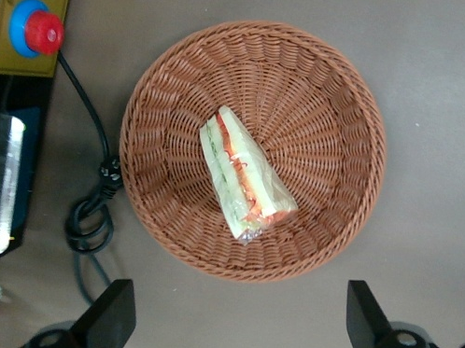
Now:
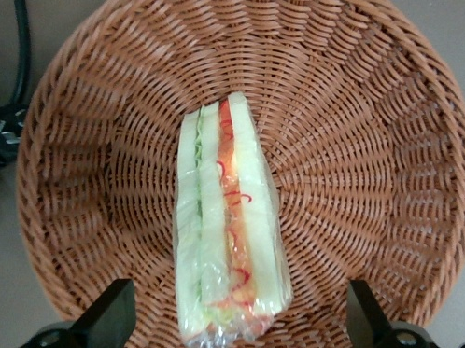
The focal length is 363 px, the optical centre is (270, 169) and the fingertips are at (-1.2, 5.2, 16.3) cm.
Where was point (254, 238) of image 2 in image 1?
[253, 182]
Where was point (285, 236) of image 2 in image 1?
[281, 176]
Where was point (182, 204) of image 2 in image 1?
[215, 179]
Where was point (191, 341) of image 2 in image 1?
[240, 238]
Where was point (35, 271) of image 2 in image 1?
[157, 240]
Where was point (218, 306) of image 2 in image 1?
[246, 219]
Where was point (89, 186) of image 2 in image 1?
[164, 187]
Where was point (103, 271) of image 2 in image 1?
[189, 230]
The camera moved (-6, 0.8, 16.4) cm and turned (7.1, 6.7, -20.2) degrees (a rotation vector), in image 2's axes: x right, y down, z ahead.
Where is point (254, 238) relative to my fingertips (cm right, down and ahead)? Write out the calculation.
Match in image 1: (253, 182)
Lens distortion: small
Corrected for the turn = (253, 182) rotated by (-7.1, -6.7, 20.2) degrees = (199, 213)
Parallax in x = 199 − 254 = -55 px
Pixels from centre = 199 − 270 = -71 px
Depth = (focal length × move right − pixels from centre × move ahead) ÷ parallax = (363 × (-6) − (-71) × 16.4) ÷ (-55) = (-2178 − (-1164.4)) ÷ (-55) = -1013.6 ÷ (-55) = 18.4 cm
Right of the camera = (x − centre x) × depth ÷ focal length = (254 − 270) × 18.4 ÷ 363 = -0.8 cm
Down from the camera = (y − centre y) × depth ÷ focal length = (238 − 169) × 18.4 ÷ 363 = 3.5 cm
From the fingertips = (right, down, depth) − fingertips = (-0.8, 3.5, 18.4) − (-1.2, 5.2, 16.3) = (0.4, -1.7, 2.1) cm
Between the fingers? no
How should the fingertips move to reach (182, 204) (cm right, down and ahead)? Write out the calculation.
Match in image 1: (215, 179)
Lens distortion: small, but the point shifts too little to triangulate reliably
Estimated depth ≈ 20.1 cm
Right of the camera = (x − centre x) × depth ÷ focal length = (182 − 270) × 20.1 ÷ 363 = -4.9 cm
Down from the camera = (y − centre y) × depth ÷ focal length = (204 − 169) × 20.1 ÷ 363 = 1.9 cm
From the fingertips = (right, down, depth) − fingertips = (-4.9, 1.9, 20.1) − (-1.2, 5.2, 16.3) = (-3.7, -3.3, 3.8) cm
Between the fingers? no
